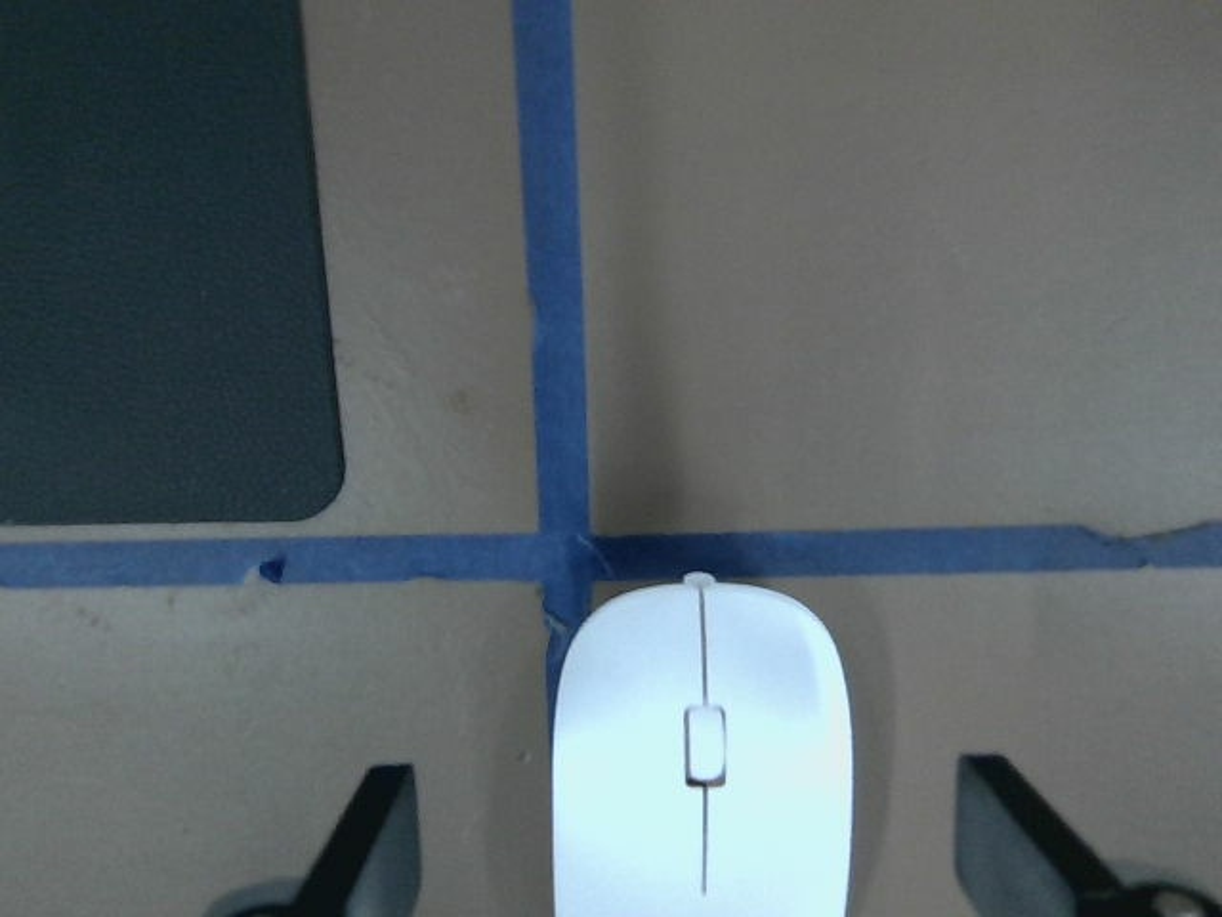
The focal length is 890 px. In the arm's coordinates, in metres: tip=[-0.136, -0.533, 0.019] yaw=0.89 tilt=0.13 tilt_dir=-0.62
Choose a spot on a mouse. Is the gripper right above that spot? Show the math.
Mouse: at (701, 726)
Where the gripper would land: (678, 764)
Offset right in the picture: about 0.004 m
Offset up in the picture: about 0.007 m
Picture right, in the arm's axes = (cos(yaw), sin(yaw)) = (cos(0.89), sin(0.89)) = (0.629, 0.777)
Picture up, in the arm's axes = (-sin(yaw), cos(yaw)) = (-0.777, 0.629)
Move = offset right * picture right + offset up * picture up = 0.004 * (0.629, 0.777) + 0.007 * (-0.777, 0.629) = (-0.003, 0.008) m
New position = tip + move = (-0.136, -0.533) + (-0.003, 0.008) = (-0.139, -0.525) m
Length of the move = sqrt((-0.003)^2 + 0.008^2) = 0.009 m
Lined up (within 0.02 m)? 0.009 < 0.02, so yes
